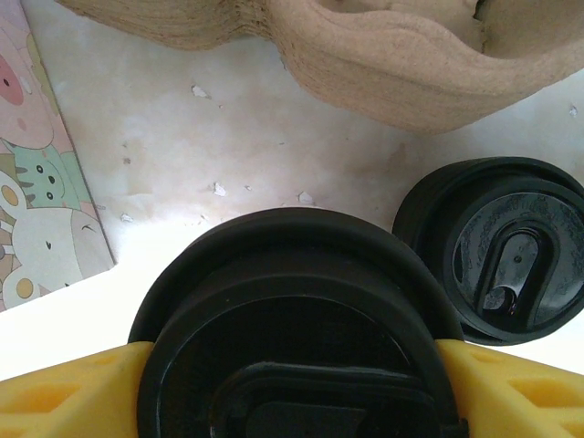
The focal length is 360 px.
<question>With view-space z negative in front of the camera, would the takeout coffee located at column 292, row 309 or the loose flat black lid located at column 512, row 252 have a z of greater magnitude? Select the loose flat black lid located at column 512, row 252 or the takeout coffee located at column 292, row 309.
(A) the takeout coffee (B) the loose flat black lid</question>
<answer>(B) the loose flat black lid</answer>
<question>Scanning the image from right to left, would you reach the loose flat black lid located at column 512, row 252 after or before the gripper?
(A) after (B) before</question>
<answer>(B) before</answer>
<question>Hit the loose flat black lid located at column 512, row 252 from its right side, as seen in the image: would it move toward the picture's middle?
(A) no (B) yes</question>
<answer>(B) yes</answer>
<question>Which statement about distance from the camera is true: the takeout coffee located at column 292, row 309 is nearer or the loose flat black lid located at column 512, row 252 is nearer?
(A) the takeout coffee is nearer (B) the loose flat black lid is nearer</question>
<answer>(A) the takeout coffee is nearer</answer>
